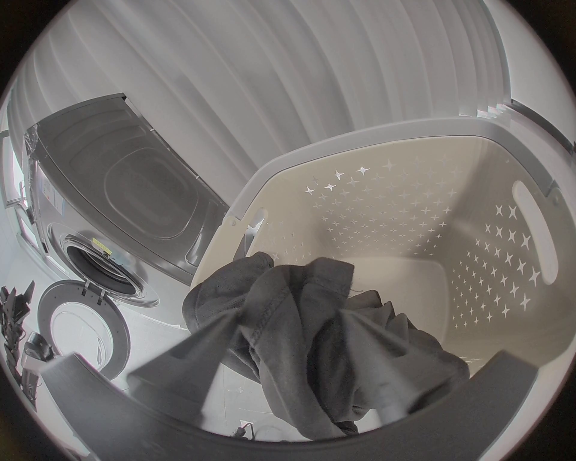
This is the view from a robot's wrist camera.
<question>Point (385, 237) is how far from the camera in centimeters?</question>
<answer>31.5 centimetres</answer>
<question>Which is the more distant of point (323, 147) and point (264, 188)?</question>
<answer>point (264, 188)</answer>
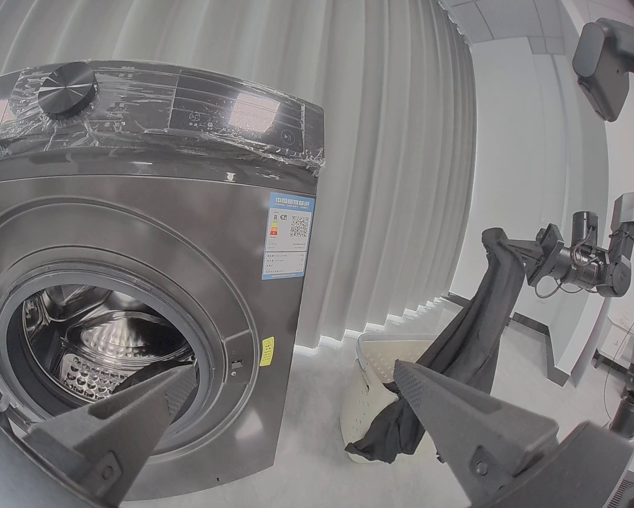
<question>Point (254, 382) is how far from the camera in centimeters?</question>
<answer>30.2 centimetres</answer>
<question>Which is the more distant of point (229, 120) and point (116, 149)?</question>
<answer>point (229, 120)</answer>
